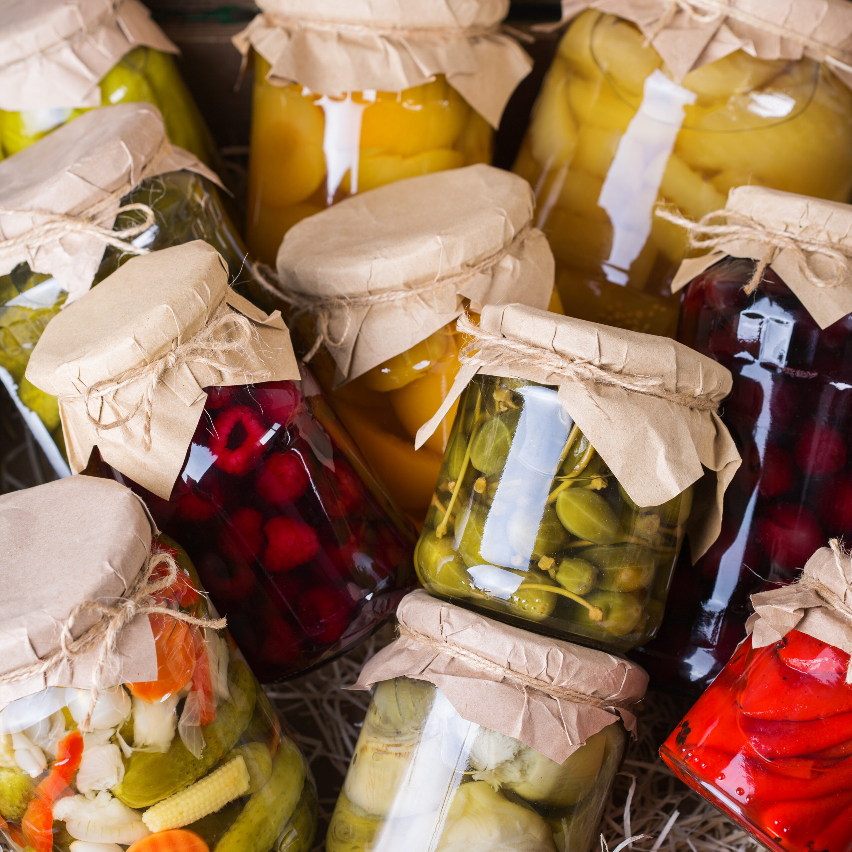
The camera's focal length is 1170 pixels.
The jar of yellow peppers at [408, 303]: how wide? Give it in mm. 86 mm
The jar lid at [617, 402]: how long? Give it in mm. 83 mm
Estimate how far from the lens the jar of yellow peppers at [408, 303] is. Give it in mm. 357 mm
Report the longest visible dimension of the jar with crimped paper top at [228, 455]. Give it in mm. 125 mm
